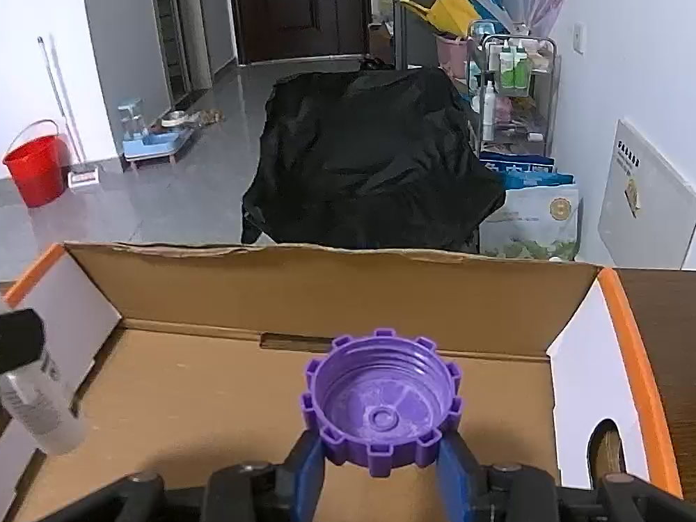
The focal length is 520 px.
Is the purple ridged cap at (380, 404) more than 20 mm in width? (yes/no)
Yes.
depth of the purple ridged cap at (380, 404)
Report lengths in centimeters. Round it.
Around 17 cm.
